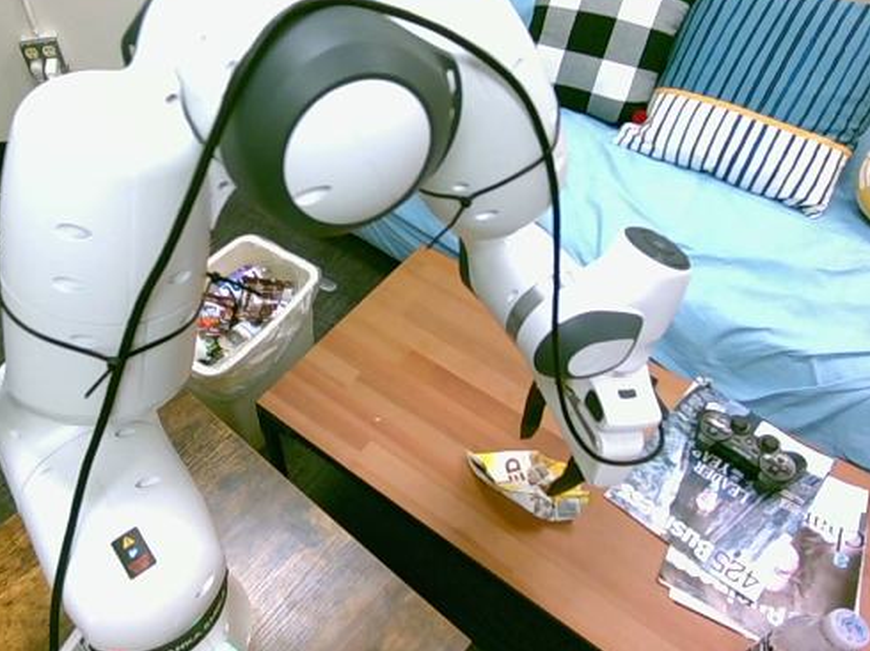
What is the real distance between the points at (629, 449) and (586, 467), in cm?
5.6
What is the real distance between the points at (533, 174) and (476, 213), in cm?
4.3
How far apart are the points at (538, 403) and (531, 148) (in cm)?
48.2
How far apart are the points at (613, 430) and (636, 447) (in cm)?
4.0
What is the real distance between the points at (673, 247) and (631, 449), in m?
0.208
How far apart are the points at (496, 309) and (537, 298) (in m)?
0.052
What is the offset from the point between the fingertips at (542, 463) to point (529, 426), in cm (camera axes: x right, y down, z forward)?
-1.2, -4.3, 1.4
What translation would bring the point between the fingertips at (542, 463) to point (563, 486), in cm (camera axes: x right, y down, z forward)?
0.9, 1.2, -5.8
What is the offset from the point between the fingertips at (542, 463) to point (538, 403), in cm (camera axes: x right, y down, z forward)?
-0.8, -7.7, -1.5
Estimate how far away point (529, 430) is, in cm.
86.9
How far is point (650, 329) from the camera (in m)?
0.646
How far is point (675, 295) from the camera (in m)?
0.627
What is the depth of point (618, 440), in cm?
68.0
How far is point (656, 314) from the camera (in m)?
0.635
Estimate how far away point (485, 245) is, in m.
0.660
